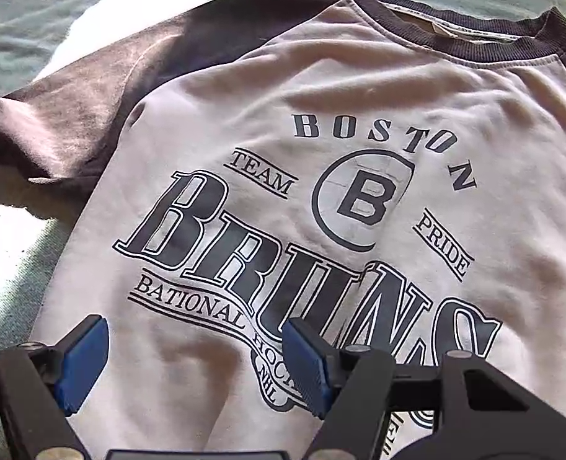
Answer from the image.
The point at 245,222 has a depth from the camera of 25 cm.
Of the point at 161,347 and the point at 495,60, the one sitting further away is the point at 495,60.
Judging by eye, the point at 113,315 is 21 cm from the camera.
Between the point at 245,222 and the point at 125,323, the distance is 8 cm.
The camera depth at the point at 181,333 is 21 cm.
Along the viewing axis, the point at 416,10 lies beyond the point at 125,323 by 10 cm.
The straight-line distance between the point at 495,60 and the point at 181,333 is 26 cm.
